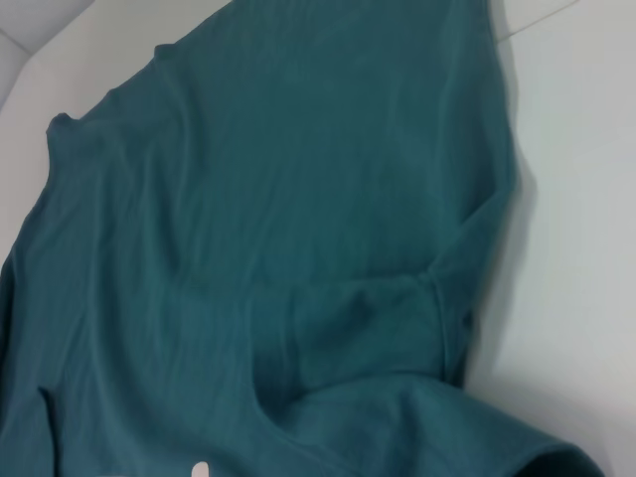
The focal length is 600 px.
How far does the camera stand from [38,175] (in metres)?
0.71

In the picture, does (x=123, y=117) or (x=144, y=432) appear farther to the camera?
(x=123, y=117)

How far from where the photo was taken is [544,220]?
250 millimetres

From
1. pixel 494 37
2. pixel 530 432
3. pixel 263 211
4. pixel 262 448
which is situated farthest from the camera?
pixel 263 211

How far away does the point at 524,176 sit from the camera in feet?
0.88

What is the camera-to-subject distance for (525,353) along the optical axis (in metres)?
0.23

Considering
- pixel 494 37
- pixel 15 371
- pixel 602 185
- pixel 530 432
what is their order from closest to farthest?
pixel 530 432 < pixel 602 185 < pixel 494 37 < pixel 15 371

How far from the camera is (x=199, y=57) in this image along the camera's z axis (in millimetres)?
566

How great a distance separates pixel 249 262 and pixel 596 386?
8.32 inches

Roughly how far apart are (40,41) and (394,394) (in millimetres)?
1056

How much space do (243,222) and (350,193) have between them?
8.6 cm

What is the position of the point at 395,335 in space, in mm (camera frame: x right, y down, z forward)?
(31, 41, 260)

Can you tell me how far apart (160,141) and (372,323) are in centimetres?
33.4

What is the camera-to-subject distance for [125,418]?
355mm

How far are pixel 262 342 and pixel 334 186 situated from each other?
99 mm

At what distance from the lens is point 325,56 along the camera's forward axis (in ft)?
1.41

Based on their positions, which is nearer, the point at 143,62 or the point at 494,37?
the point at 494,37

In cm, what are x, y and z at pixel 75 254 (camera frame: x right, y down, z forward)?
(-21.5, 1.2, 52.6)

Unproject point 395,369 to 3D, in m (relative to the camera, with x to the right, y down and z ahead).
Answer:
(0.030, 0.053, 0.251)

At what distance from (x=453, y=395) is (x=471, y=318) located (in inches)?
1.34

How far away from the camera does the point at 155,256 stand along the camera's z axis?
0.44 meters

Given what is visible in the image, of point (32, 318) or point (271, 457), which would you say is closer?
point (271, 457)

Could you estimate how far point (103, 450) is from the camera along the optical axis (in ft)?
1.17
